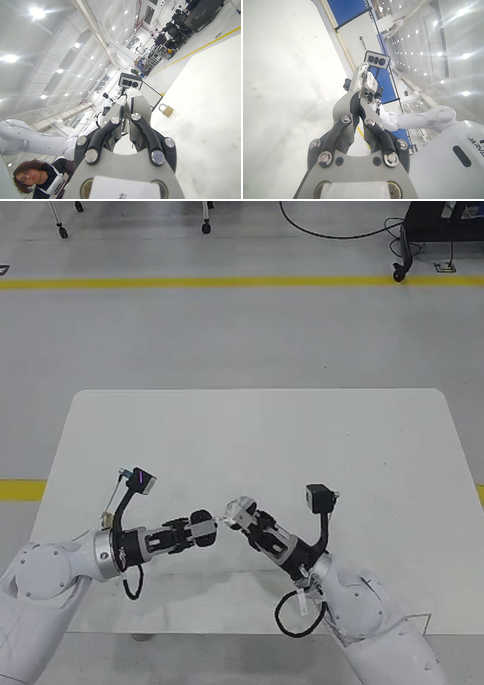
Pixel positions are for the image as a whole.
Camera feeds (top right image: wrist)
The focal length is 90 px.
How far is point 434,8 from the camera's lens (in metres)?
3.395

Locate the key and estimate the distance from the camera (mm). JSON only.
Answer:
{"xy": [362, 85], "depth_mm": 143}

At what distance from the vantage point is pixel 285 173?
0.179 meters

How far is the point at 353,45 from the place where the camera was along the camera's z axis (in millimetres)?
2823

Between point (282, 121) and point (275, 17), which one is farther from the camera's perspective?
point (275, 17)

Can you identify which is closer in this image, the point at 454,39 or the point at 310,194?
the point at 310,194

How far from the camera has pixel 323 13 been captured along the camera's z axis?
90.33 inches

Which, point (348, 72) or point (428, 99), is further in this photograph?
point (428, 99)

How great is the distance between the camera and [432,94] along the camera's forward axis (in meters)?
5.548

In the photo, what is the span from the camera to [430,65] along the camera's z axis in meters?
5.110

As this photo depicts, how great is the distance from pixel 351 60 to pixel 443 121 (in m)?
3.088

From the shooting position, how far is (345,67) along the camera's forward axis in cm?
262.0

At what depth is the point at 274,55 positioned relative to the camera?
22.4 centimetres

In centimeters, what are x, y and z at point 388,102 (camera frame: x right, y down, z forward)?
(113.7, 13.6, 355.9)

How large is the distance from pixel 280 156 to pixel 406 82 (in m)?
8.140

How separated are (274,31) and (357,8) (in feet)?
10.286

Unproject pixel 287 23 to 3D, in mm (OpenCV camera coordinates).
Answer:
(-256, -267, 288)

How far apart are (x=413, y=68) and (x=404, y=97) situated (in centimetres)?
246.7
